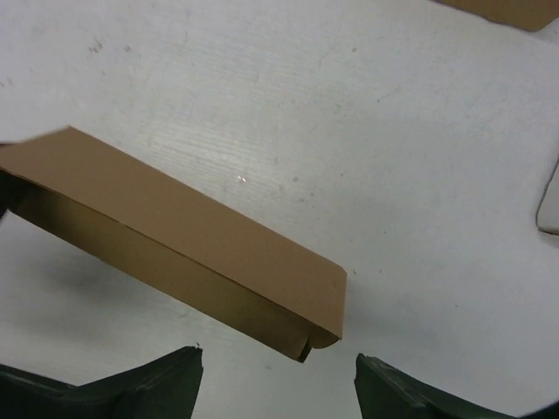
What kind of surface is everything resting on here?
Things are on a pale, whitish surface with small scuffs and marks.
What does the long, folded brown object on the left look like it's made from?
It seems to be made of thin cardboard.
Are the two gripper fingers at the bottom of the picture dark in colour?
Yes, they're black.
Tell me how far into the scene the paper box at (192, 227) sits, measured from the camera.
171 millimetres
Please tell me the depth of pixel (312, 165) as seen from the camera.
277 millimetres
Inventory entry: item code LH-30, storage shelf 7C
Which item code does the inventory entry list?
The item code listed is LH-30.
Is the distance from the camera to pixel (472, 322) smaller than the distance from the camera to pixel (329, 274)? Reply YES or NO.
NO
